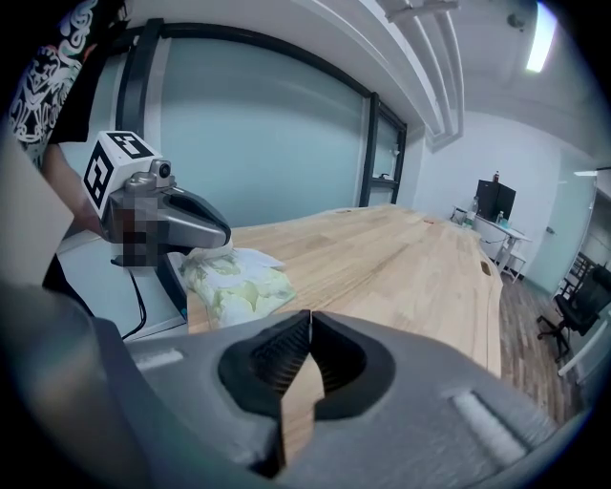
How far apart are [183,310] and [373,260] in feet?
3.35

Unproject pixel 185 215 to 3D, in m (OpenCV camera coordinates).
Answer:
(-0.129, -0.027, 0.125)

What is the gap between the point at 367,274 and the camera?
29.4 cm

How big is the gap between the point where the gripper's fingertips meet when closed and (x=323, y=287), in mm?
157

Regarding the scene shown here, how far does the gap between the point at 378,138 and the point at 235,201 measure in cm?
163.4

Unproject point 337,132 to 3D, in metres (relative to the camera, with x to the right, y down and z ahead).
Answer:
(0.237, -0.884, 1.000)

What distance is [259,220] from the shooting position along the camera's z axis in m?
0.92

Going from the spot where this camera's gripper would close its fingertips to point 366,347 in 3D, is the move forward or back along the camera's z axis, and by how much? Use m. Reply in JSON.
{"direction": "back", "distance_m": 0.054}

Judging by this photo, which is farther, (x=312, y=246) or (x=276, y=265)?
(x=312, y=246)

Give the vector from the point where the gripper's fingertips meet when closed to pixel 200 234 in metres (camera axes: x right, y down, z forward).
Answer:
(-0.104, -0.060, 0.022)

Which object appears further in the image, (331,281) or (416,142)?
(416,142)

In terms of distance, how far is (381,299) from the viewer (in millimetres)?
230

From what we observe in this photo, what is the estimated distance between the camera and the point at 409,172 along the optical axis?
1690 mm

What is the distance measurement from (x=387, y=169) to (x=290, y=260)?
2.01 meters

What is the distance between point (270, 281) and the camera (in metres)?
0.19

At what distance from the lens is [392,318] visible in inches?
7.60

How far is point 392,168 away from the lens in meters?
1.78

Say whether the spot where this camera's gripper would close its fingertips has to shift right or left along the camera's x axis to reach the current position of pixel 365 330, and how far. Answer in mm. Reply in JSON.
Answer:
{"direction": "right", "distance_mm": 37}

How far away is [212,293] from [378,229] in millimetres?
571

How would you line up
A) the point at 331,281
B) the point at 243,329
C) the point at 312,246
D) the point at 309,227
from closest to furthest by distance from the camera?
the point at 243,329
the point at 331,281
the point at 312,246
the point at 309,227

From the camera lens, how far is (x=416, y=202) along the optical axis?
2118 millimetres

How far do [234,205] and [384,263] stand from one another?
2.665 ft

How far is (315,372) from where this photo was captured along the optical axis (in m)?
0.13

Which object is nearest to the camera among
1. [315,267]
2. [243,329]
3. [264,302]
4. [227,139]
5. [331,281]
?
[243,329]

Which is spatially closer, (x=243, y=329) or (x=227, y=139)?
(x=243, y=329)

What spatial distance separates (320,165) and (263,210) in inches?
22.02

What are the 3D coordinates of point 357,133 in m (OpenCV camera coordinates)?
(0.459, -1.008, 1.128)
